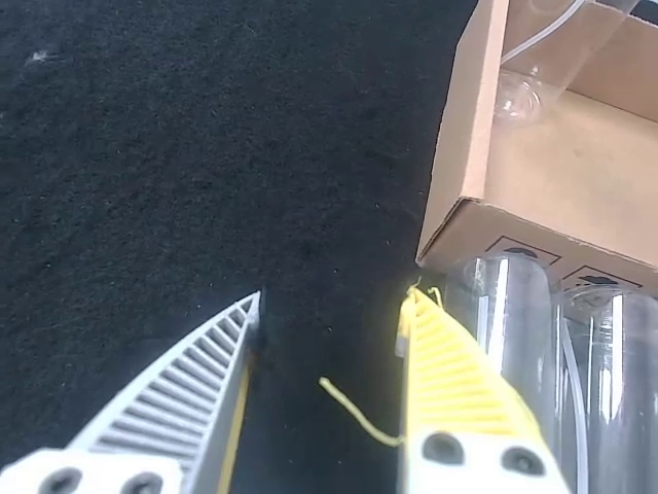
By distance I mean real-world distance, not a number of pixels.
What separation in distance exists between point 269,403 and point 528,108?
214 millimetres

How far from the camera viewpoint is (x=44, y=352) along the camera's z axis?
164 millimetres

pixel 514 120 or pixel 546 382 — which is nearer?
pixel 546 382

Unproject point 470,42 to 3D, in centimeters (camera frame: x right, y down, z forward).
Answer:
(8.0, -10.3, 24.5)

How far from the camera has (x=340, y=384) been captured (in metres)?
0.174

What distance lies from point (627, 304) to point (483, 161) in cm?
7.4

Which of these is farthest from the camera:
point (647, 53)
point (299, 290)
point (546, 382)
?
point (647, 53)

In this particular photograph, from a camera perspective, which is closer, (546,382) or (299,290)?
(546,382)

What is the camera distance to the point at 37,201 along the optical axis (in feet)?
0.632

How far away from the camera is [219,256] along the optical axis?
193 mm

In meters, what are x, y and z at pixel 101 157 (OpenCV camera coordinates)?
(-0.096, -0.036, 0.209)

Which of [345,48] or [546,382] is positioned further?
[345,48]

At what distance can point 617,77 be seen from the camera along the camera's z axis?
0.263m

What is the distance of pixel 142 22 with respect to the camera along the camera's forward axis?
0.847ft

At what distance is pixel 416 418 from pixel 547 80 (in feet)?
0.790

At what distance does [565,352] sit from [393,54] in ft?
0.625

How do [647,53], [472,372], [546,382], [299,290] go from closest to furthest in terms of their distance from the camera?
[472,372] → [546,382] → [299,290] → [647,53]

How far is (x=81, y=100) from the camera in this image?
22.3 centimetres

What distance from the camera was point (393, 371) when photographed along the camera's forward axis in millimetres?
180

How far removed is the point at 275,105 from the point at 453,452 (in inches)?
7.80

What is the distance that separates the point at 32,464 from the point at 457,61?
273 mm

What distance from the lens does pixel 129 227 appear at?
0.634 feet

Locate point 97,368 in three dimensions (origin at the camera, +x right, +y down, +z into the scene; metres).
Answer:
(-0.077, 0.045, 0.164)
